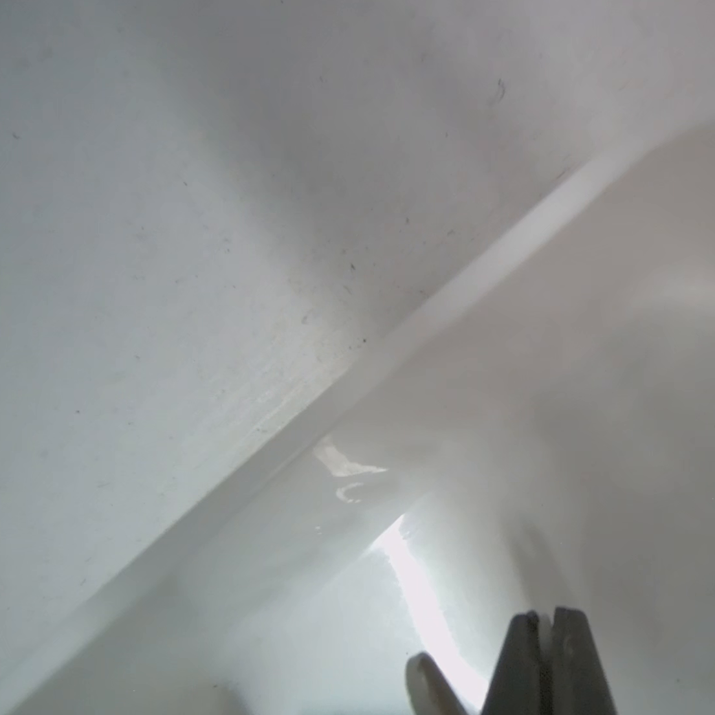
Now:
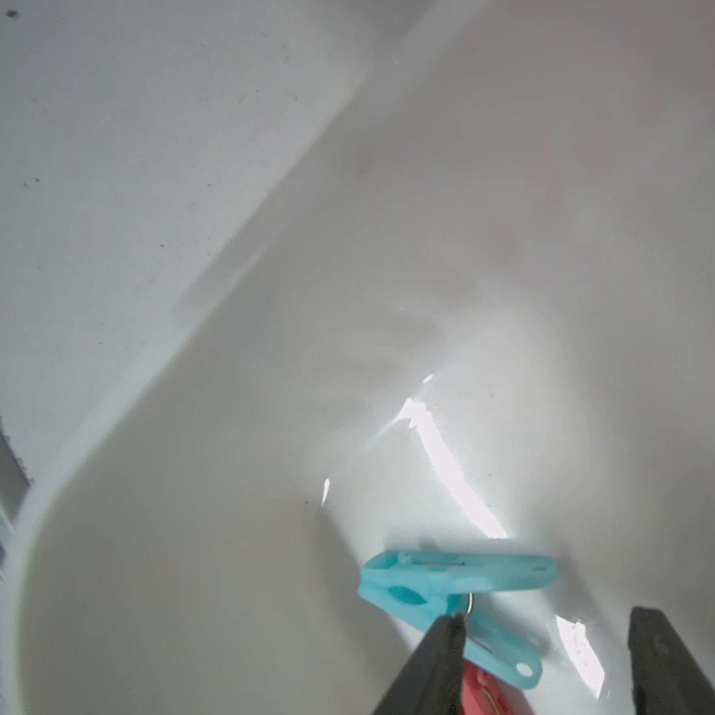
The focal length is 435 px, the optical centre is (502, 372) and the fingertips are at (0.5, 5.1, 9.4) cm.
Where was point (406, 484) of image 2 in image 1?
[324, 661]
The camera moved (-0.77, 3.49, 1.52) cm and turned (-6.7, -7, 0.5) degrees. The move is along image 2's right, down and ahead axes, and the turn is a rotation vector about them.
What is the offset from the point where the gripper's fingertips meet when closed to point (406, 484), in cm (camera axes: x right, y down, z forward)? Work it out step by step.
In image 1: (324, 661)
Lens distortion: small, but non-square pixels can throw off triangulation
Estimated depth ≈ 13.2 cm
Right of the camera ≈ -2.9 cm
Down from the camera ≈ 3.2 cm
From the fingertips = (right, down, depth) − fingertips = (-2.9, 3.2, 13.2) − (0.5, 5.1, 9.4) = (-3.4, -1.9, 3.8) cm
Between the fingers? no
